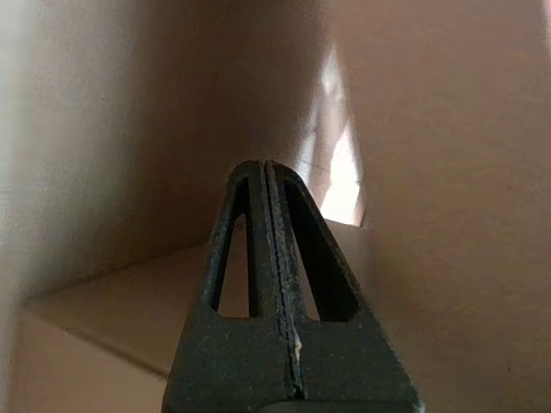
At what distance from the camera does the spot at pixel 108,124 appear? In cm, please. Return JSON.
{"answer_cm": 18.4}
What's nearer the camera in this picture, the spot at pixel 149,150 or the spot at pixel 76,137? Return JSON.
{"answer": "spot at pixel 76,137"}
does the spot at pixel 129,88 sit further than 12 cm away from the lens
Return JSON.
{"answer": true}
